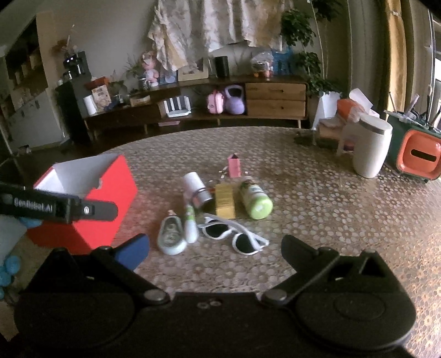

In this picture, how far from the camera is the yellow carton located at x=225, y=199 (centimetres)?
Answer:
37
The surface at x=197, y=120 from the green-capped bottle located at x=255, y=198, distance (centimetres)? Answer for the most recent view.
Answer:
193
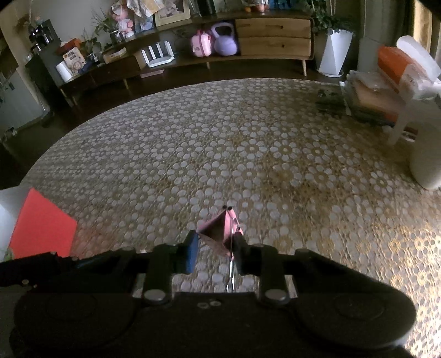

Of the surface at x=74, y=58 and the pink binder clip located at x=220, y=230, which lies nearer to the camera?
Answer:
pink binder clip located at x=220, y=230
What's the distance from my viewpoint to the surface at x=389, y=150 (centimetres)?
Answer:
24
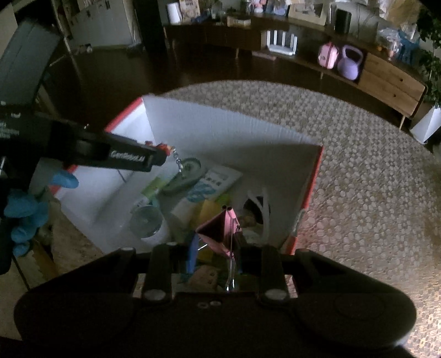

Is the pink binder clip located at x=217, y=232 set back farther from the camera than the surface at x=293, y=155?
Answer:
no
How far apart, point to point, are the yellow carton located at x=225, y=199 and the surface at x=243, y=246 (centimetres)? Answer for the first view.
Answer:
10
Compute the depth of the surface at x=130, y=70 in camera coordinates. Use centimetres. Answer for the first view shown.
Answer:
188
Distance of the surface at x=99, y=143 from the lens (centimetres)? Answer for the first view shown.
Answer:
217
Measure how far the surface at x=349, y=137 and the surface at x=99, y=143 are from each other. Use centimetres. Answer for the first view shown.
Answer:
250
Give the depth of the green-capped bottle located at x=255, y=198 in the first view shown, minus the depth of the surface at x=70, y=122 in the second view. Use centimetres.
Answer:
-133
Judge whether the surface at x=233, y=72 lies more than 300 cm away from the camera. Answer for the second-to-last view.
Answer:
no
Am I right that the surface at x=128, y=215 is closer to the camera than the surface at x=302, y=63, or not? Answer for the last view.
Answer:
yes
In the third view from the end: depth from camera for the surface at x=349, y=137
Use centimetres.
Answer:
42
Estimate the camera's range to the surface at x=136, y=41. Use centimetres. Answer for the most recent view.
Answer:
211
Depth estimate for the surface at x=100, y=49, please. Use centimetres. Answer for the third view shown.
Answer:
263
